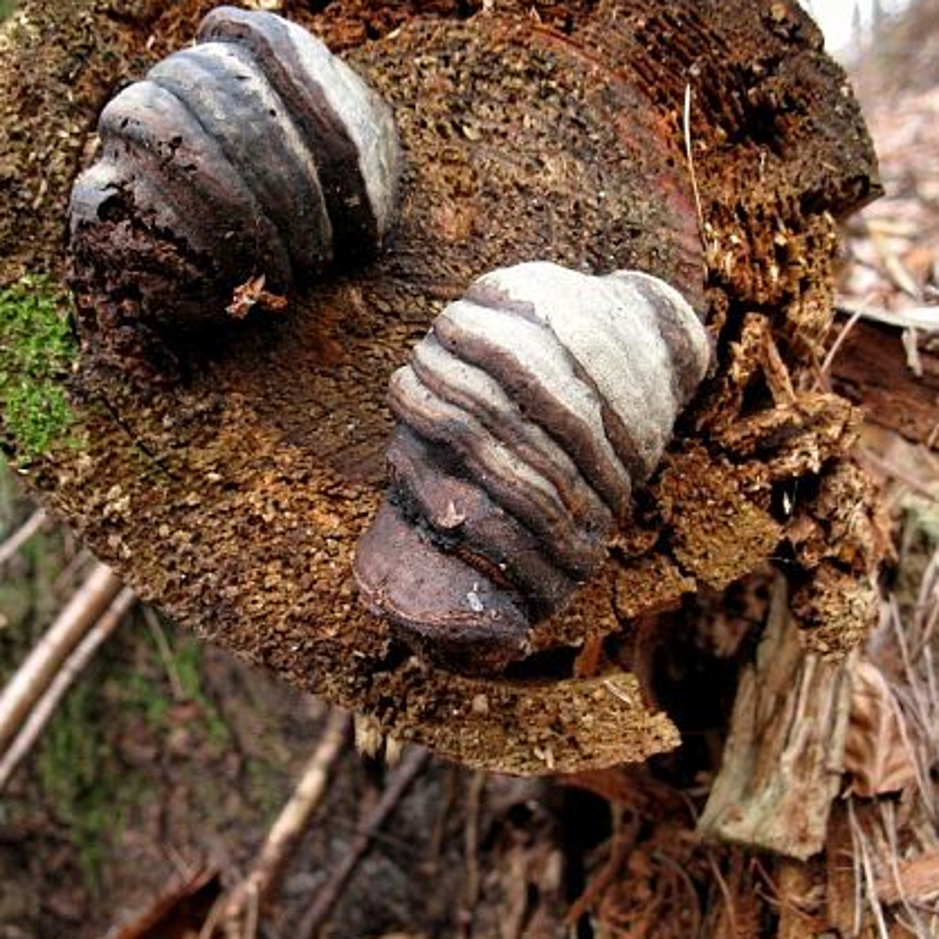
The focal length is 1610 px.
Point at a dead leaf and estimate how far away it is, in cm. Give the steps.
Location: (877, 737)
Edges: (865, 661), (883, 794)
Size in pixels = sqrt((883 - 865)^2 + (794 - 661)^2) = 134 px
Real size: about 4.7 cm
Depth = focal length * real size / size in pixels = 1610 * 4.7 / 134 = 56.5 cm
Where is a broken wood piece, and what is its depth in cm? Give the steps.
Location: (782, 746)
Edges: (764, 850), (782, 596)
Size in pixels = sqrt((782 - 764)^2 + (850 - 596)^2) = 255 px
Real size: about 8.8 cm
Depth = focal length * real size / size in pixels = 1610 * 8.8 / 255 = 55.6 cm
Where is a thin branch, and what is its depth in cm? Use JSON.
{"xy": [281, 836], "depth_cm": 69.4}
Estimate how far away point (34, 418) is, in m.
0.484
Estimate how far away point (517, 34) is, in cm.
50.4
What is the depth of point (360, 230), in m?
0.476
